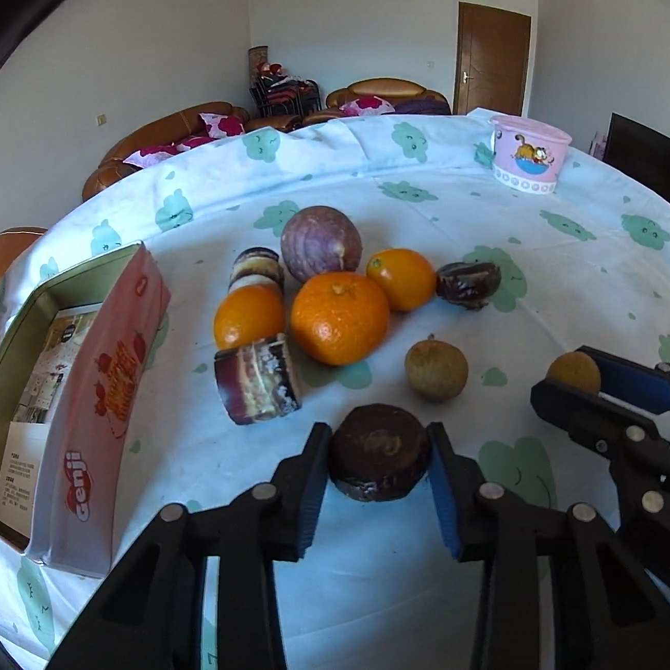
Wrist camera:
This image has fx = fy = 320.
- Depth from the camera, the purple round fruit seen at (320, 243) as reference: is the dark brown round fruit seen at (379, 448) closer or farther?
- Closer
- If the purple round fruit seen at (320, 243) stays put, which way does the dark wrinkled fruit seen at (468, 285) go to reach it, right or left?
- Left
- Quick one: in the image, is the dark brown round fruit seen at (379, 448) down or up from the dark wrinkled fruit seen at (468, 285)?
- Down
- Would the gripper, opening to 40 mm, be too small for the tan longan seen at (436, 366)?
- No
